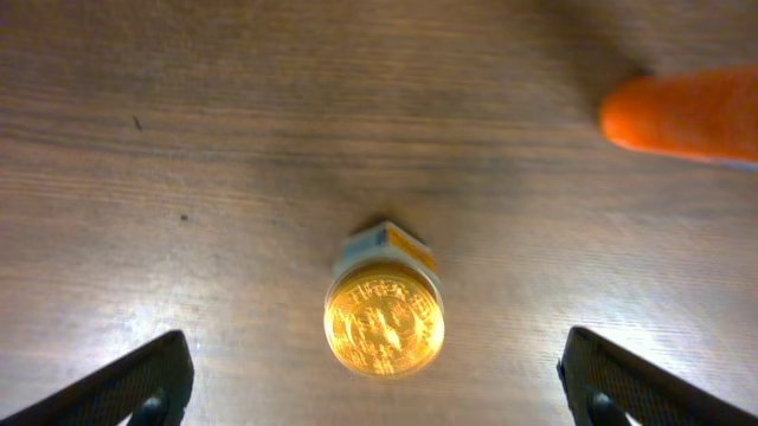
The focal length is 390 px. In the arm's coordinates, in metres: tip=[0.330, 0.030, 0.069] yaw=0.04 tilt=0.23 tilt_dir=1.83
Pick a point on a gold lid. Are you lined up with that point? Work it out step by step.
Gold lid: at (385, 318)
Spot straight below the gripper: (381, 301)
Offset right in the image ≈ 0.001 m
Offset up in the image ≈ -0.006 m
Image right, in the arm's axes = (cos(yaw), sin(yaw)) = (cos(0.04), sin(0.04)) = (0.999, 0.040)
Image up, in the arm's axes = (-sin(yaw), cos(yaw)) = (-0.040, 0.999)
Move = offset right × image right + offset up × image up = 0.001 × (0.999, 0.040) + (-0.006) × (-0.040, 0.999) = (0.001, -0.006) m
New position = tip + move = (0.330, 0.030) + (0.001, -0.006) = (0.331, 0.024) m
Distance to move = √(0.001² + (-0.006)²) = 0.006 m
Lined up (within 0.02 m)? 0.006 < 0.02, so yes
